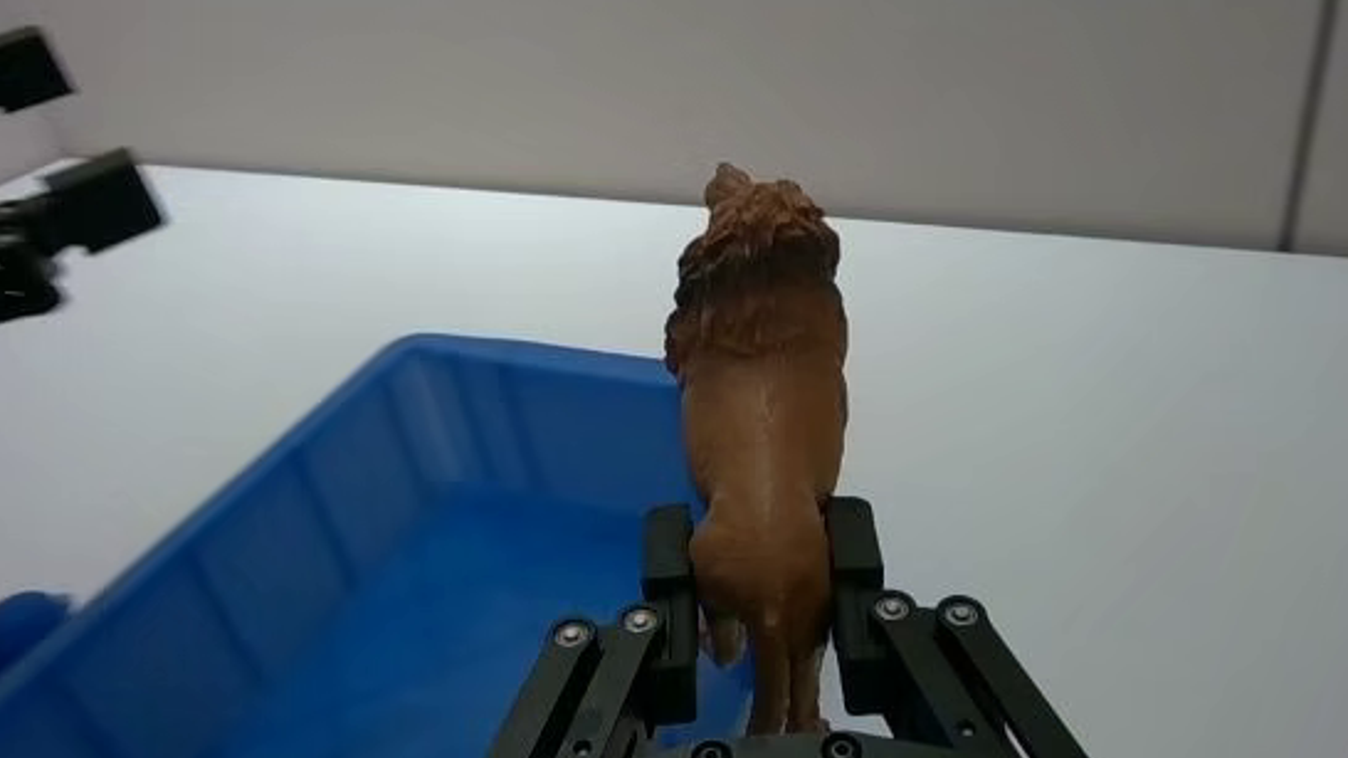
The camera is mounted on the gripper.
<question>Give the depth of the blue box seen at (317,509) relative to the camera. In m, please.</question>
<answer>0.345</answer>
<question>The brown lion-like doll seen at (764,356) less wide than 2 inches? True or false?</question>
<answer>true</answer>
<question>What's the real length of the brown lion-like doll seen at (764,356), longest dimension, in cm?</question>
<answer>8.0</answer>
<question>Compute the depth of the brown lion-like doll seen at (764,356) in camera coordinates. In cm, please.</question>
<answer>16.9</answer>
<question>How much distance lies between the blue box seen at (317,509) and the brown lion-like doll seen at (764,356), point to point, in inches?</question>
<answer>9.6</answer>
